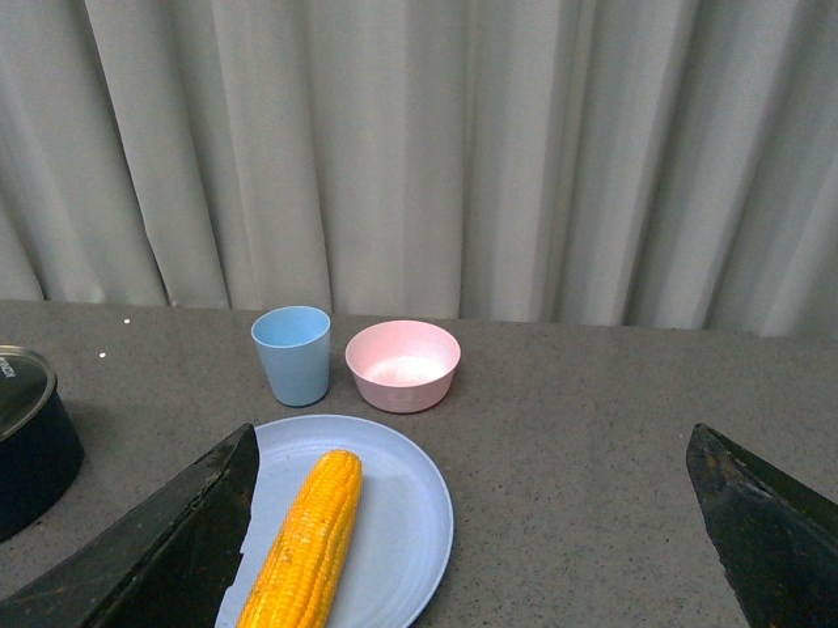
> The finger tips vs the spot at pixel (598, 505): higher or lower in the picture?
The finger tips are higher in the picture.
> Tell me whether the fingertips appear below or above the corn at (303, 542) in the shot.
The fingertips appear above the corn at (303, 542) in the shot.
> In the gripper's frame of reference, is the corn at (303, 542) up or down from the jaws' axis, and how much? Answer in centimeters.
Go 22.8 cm down.
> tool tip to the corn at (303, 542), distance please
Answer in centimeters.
Distance is 28.4 cm.
